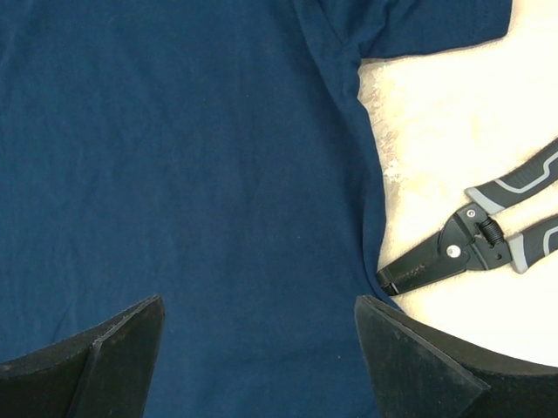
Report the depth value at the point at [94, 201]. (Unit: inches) 12.3in
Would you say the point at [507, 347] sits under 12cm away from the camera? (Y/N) N
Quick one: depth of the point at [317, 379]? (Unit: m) 0.252m
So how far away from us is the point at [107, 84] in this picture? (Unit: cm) 30.8cm
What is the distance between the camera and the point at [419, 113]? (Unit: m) 0.239m
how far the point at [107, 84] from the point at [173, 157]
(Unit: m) 0.090m
